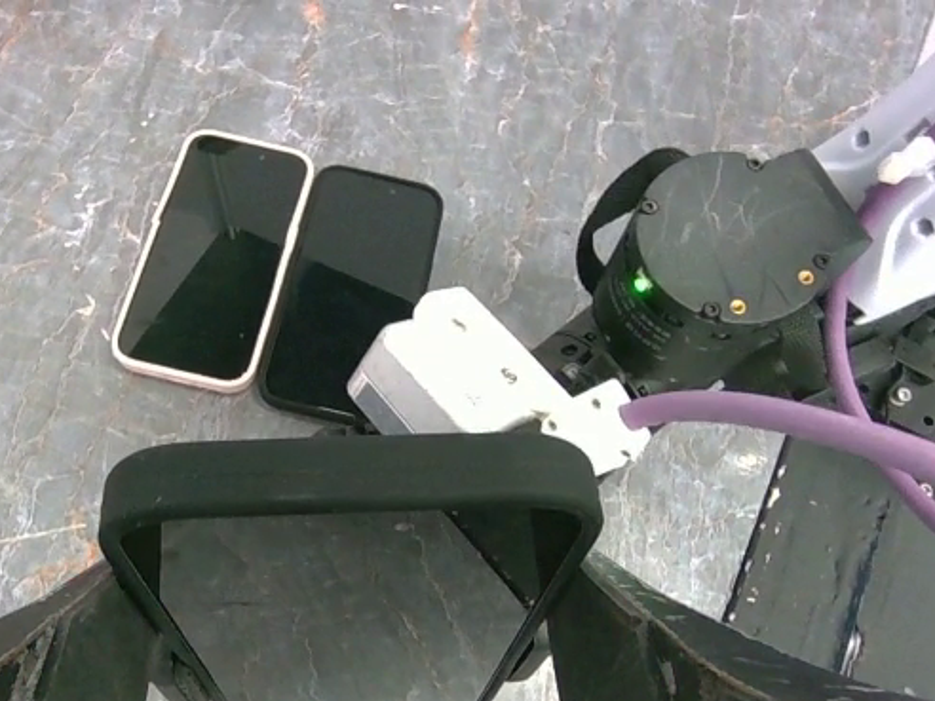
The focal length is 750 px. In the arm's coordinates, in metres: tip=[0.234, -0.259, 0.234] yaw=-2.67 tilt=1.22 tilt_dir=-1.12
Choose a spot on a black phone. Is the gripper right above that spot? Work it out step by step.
Black phone: pixel (354, 287)
Going straight down, the gripper lands at: (355, 552)
Error right in the picture ≈ 0.010 m
Error up in the picture ≈ 0.190 m
Picture right, in the arm's axes = (cos(yaw), sin(yaw)) = (cos(-2.67), sin(-2.67)) = (-0.891, -0.454)
Picture up, in the arm's axes = (-sin(yaw), cos(yaw)) = (0.454, -0.891)
Move = error right × picture right + error up × picture up = 0.010 × (-0.891, -0.454) + 0.190 × (0.454, -0.891) = (0.077, -0.174) m
Target = tip + move = (0.234, -0.259) + (0.077, -0.174) = (0.311, -0.433) m
Length of the move = √(0.077² + (-0.174)²) = 0.190 m
Lined up (within 0.02 m)? 0.190 ≥ 0.02, so no
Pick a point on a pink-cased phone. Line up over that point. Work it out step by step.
Pink-cased phone: pixel (209, 259)
Going straight down, the gripper lands at: (355, 552)
Error right in the picture ≈ -0.068 m
Error up in the picture ≈ 0.203 m
Picture right, in the arm's axes = (cos(yaw), sin(yaw)) = (cos(-2.67), sin(-2.67)) = (-0.891, -0.454)
Picture up, in the arm's axes = (-sin(yaw), cos(yaw)) = (0.454, -0.891)
Move = error right × picture right + error up × picture up = -0.068 × (-0.891, -0.454) + 0.203 × (0.454, -0.891) = (0.153, -0.150) m
Target = tip + move = (0.234, -0.259) + (0.153, -0.150) = (0.387, -0.409) m
Length of the move = √(0.153² + (-0.150)²) = 0.214 m
Lined up to begin with (within 0.02 m)? 0.214 ≥ 0.02, so no
